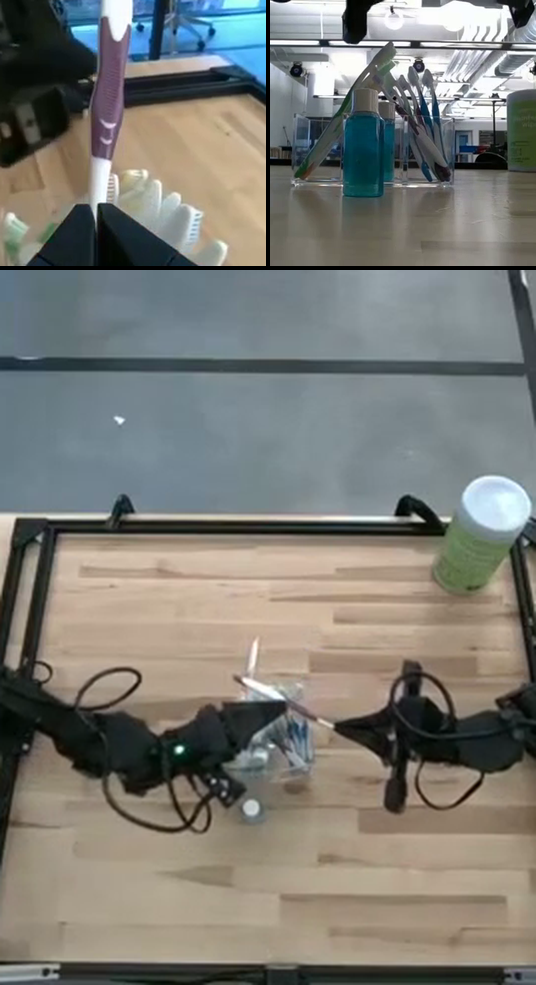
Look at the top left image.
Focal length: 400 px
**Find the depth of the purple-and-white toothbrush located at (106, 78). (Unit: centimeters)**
10.9cm

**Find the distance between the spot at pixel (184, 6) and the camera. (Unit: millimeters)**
3633mm

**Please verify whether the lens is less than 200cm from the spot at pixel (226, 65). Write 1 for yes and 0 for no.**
1

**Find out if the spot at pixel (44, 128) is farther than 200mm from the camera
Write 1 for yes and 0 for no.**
1

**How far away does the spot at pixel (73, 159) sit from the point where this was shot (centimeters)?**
54.0cm

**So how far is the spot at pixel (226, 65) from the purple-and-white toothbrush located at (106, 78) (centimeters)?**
75.7cm

